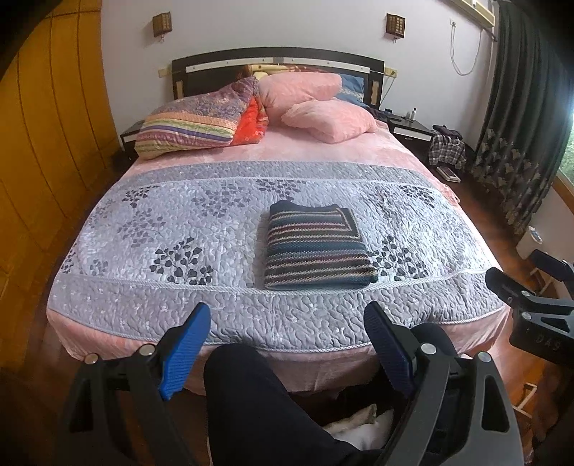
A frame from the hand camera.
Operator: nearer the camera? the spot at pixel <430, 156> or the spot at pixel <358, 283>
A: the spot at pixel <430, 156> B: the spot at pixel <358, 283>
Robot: B
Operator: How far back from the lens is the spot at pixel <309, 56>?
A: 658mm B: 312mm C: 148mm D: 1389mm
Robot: D
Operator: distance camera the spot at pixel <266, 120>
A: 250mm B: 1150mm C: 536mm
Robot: B
